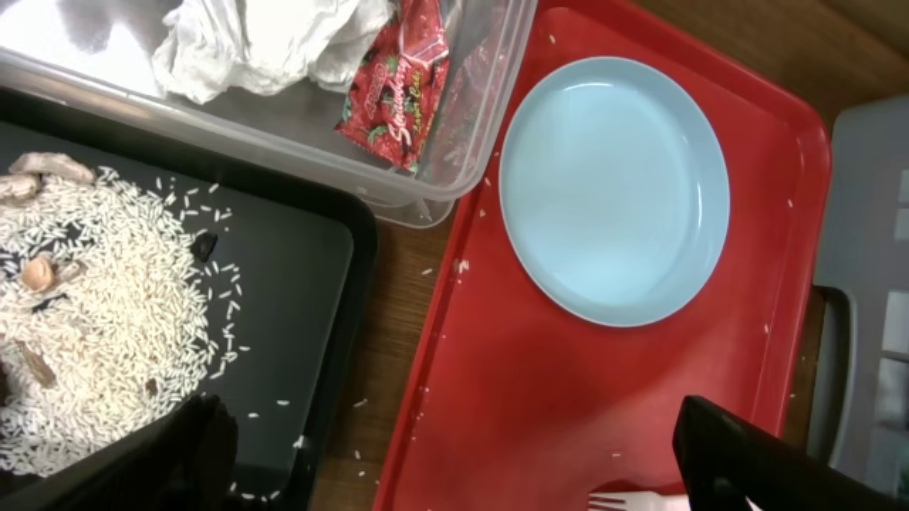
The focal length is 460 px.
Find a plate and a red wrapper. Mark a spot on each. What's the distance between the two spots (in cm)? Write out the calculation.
Plate: pixel (614, 190), depth ≈ 33.2 cm
Red wrapper: pixel (399, 80), depth ≈ 27.3 cm
Offset in the image plane ≈ 15.8 cm
Depth offset = 33.2 - 27.3 = 5.9 cm
Straight-line distance = sqrt(offset in the image plane^2 + depth offset^2) = sqrt(15.8^2 + 5.9^2) = 16.9 cm
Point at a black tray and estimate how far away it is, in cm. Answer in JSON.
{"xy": [301, 240], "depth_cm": 26.8}
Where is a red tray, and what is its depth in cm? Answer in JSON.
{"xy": [544, 395], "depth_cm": 31.0}
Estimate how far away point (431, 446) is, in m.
0.28
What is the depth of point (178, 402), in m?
0.24
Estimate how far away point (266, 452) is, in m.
0.26
